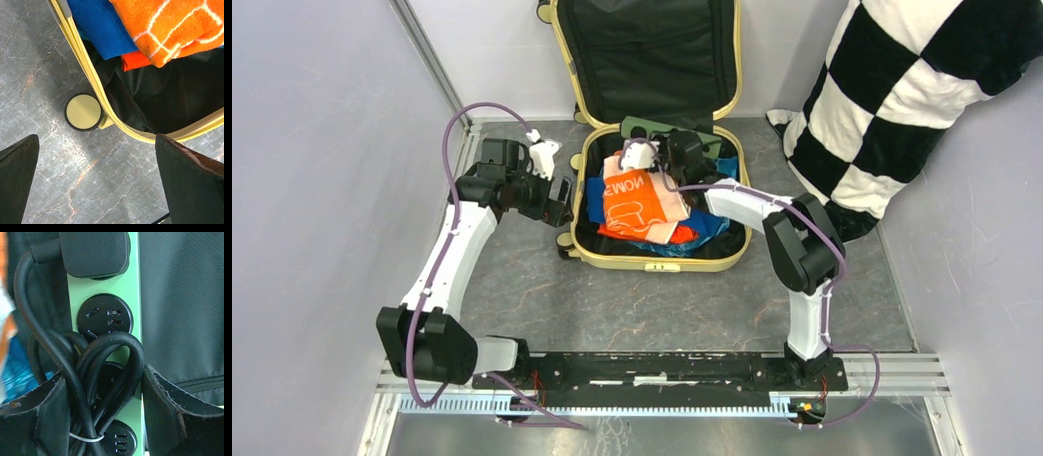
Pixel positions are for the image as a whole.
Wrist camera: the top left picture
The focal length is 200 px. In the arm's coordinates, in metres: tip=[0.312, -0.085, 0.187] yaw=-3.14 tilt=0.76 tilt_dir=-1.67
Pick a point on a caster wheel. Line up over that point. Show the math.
Caster wheel: at (83, 112)
Spot straight below the gripper: (87, 114)
Offset right in the image ≈ -0.007 m
Offset up in the image ≈ 0.003 m
Image right, in the arm's axes = (cos(yaw), sin(yaw)) = (cos(-3.14), sin(-3.14)) = (-1.000, -0.002)
Image up, in the arm's axes = (-sin(yaw), cos(yaw)) = (0.002, -1.000)
Move = offset right × image right + offset up × image up = -0.007 × (-1.000, -0.002) + 0.003 × (0.002, -1.000) = (0.007, -0.003) m
Target = tip + move = (0.312, -0.085) + (0.007, -0.003) = (0.319, -0.088) m
Distance to move = √(0.007² + (-0.003)²) = 0.008 m
Already lined up (within 0.02 m)? 0.008 < 0.02, so yes
